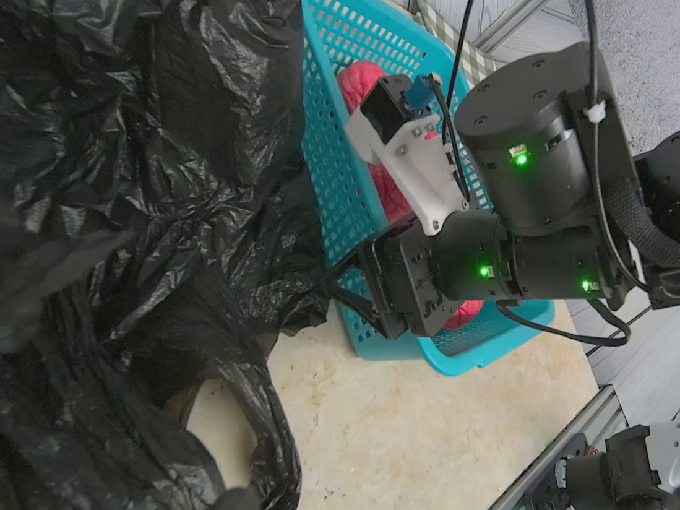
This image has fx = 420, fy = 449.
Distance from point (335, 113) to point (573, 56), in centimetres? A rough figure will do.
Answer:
23 cm
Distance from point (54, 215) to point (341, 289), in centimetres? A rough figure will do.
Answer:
16 cm
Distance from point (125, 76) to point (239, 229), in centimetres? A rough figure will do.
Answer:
10 cm
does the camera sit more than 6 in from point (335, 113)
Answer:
yes
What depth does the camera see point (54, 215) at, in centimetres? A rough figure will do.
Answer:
25 cm
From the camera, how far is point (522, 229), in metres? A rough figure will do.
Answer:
0.19 m
